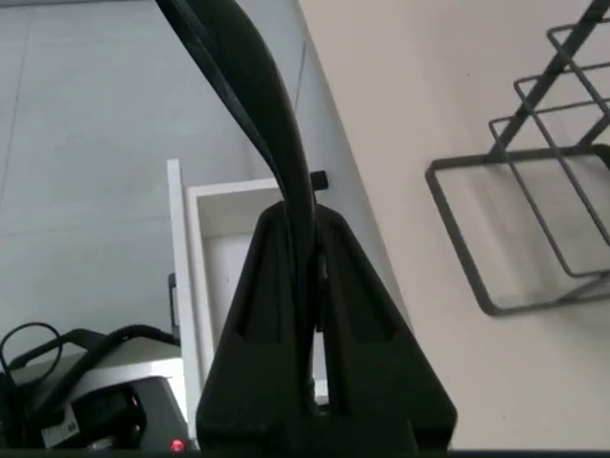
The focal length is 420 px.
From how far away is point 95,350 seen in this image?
73.7cm

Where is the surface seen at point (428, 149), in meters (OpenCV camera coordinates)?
(0.098, -0.064, 0.341)

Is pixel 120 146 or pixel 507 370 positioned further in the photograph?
pixel 120 146

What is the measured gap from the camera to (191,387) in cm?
46.0

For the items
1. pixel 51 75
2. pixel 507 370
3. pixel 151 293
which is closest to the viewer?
pixel 507 370

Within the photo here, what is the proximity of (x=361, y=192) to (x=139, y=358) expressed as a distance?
2.043 ft

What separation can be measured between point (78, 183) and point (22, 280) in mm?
312

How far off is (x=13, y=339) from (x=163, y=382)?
517 millimetres

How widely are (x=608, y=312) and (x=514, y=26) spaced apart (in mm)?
301

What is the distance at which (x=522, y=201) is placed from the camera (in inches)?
12.63

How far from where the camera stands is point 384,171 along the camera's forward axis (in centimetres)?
32.4

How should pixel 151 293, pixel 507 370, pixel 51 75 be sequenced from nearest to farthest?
pixel 507 370, pixel 151 293, pixel 51 75

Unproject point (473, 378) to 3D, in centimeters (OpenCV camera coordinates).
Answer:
(10.0, 9.0, 25.6)

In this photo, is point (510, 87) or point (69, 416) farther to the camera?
point (69, 416)

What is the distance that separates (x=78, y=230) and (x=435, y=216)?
3.544 ft

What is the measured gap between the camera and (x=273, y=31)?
25.37 inches

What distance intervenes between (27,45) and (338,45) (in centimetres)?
154.0

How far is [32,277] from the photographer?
1.040m

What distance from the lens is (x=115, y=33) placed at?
1461 mm

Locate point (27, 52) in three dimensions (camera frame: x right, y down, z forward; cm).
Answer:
(-99.7, -63.4, 139.6)

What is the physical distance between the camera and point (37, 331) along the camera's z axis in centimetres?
97.8

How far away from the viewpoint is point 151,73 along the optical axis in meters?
1.376

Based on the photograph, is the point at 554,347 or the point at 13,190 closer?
the point at 554,347
